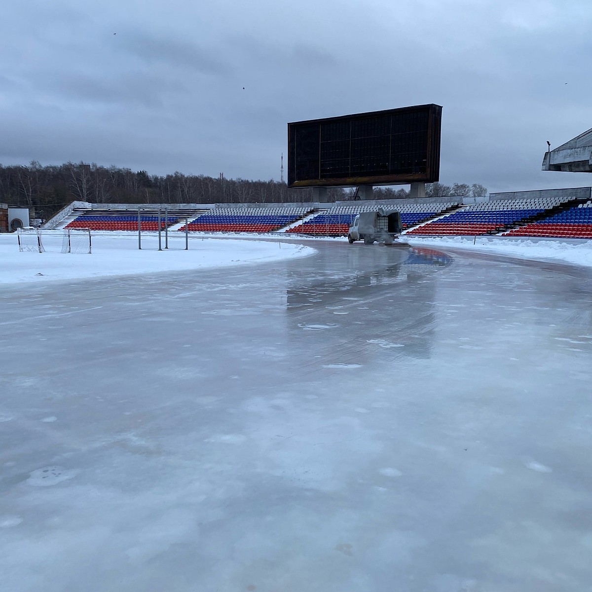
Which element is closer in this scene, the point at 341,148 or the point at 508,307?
the point at 508,307

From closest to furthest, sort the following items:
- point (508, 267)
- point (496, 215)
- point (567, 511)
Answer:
1. point (567, 511)
2. point (508, 267)
3. point (496, 215)

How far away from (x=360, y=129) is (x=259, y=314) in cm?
4332

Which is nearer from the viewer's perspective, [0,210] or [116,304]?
[116,304]

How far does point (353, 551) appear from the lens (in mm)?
2125

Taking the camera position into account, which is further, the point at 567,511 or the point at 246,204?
the point at 246,204

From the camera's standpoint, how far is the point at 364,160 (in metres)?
47.8

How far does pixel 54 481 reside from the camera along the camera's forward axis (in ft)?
8.83

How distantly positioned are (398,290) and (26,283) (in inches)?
346

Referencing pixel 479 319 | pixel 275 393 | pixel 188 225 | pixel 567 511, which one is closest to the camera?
pixel 567 511

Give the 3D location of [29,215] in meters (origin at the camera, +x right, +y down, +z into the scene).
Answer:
(-41.93, -12.71, 79.00)

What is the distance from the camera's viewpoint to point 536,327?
22.3ft

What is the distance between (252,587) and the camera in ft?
6.26

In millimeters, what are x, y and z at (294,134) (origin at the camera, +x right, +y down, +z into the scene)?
(-178, -16623, 51594)

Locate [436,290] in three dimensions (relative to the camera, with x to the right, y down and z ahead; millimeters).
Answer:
(3026, -111, 10773)

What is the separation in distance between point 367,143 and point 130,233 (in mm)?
31622

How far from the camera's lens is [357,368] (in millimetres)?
4836

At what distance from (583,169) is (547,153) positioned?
8.35 ft

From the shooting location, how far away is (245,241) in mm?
39969

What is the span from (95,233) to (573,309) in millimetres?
62637

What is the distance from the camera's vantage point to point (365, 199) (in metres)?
57.6

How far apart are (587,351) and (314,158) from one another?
47.6m

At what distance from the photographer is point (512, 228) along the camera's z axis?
41344mm
